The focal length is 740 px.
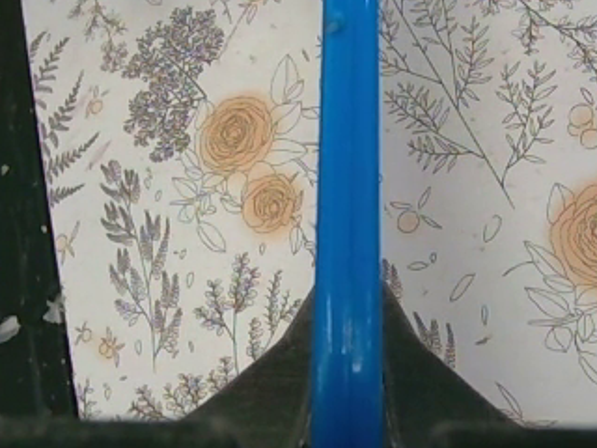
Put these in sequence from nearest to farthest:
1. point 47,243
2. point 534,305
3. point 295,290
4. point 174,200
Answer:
point 534,305, point 295,290, point 174,200, point 47,243

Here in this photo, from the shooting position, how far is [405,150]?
0.296m

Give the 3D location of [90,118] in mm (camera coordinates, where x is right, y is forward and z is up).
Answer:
(-106, 386, 54)

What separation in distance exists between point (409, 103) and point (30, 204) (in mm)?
206

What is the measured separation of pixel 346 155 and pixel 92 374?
10.58 inches

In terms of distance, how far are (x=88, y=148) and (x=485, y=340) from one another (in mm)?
226

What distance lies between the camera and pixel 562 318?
248mm

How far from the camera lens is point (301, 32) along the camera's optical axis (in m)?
0.340

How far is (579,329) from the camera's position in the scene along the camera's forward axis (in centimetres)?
24.4

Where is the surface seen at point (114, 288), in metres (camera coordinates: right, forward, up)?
(-0.083, 0.344, -0.029)

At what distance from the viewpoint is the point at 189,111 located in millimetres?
357

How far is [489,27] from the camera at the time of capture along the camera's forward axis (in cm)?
29.6

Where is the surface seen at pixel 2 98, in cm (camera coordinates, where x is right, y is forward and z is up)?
(-16.6, 42.4, 7.1)

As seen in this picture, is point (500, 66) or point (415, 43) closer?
point (500, 66)

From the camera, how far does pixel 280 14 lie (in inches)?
13.77

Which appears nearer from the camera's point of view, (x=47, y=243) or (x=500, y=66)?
(x=500, y=66)

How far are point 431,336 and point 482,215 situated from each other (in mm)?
49

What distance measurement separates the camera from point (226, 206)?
0.329m

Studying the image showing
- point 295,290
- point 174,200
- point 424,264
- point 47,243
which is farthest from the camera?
point 47,243

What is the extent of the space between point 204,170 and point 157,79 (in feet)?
0.211

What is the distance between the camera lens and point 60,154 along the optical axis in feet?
1.272

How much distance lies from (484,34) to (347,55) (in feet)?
0.706

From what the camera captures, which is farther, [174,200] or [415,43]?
[174,200]
